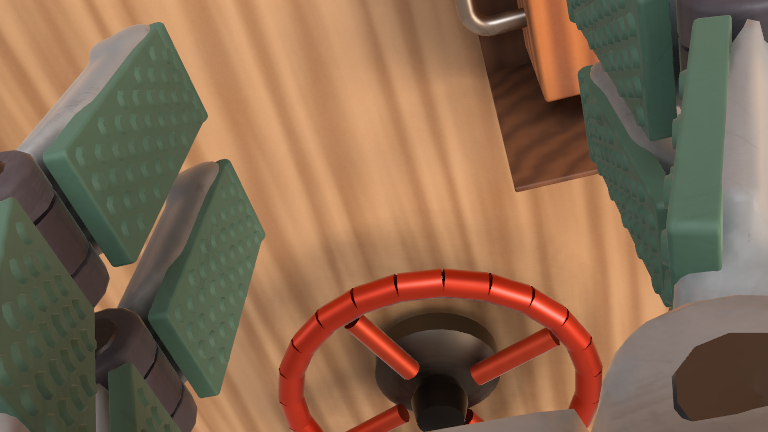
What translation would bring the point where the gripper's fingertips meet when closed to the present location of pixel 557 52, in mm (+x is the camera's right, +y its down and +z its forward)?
(83, -64, 226)

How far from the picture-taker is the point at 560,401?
2.100 feet

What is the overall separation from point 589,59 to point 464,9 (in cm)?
6.7

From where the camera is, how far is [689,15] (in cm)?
7.8

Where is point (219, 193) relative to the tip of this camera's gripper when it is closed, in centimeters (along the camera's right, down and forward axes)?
(-3.2, 1.1, 1.2)

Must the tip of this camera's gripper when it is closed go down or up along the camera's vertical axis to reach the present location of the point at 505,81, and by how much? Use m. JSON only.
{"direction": "up", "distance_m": 0.065}

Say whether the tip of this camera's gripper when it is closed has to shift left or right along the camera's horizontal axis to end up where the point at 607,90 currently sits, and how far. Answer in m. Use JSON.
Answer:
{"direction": "right", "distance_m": 0.038}

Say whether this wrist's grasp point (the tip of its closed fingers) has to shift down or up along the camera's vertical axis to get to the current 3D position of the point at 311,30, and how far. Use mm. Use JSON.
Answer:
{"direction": "up", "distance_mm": 97}

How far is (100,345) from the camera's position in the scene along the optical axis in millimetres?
108

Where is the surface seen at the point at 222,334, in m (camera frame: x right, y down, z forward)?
(-0.028, 0.021, 0.128)

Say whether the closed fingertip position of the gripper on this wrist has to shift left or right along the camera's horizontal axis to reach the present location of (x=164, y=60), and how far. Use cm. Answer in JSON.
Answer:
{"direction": "left", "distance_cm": 4.0}

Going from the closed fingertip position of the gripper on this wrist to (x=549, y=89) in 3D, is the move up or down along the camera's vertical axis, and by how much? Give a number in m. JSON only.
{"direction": "up", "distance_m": 0.048}

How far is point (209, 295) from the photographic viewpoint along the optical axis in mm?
126

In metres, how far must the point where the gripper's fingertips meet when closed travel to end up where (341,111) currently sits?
0.350

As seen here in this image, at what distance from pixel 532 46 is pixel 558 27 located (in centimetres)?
2.7

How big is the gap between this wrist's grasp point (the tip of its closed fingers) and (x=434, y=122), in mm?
354

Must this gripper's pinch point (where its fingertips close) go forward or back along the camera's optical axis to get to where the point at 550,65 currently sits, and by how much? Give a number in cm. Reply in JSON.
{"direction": "forward", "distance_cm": 23.0}

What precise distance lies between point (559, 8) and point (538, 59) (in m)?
0.027

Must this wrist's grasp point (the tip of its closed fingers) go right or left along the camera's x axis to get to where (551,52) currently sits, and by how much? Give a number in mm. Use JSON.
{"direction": "right", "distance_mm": 80}

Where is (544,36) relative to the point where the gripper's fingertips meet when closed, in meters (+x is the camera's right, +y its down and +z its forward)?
(0.076, -0.070, 0.221)
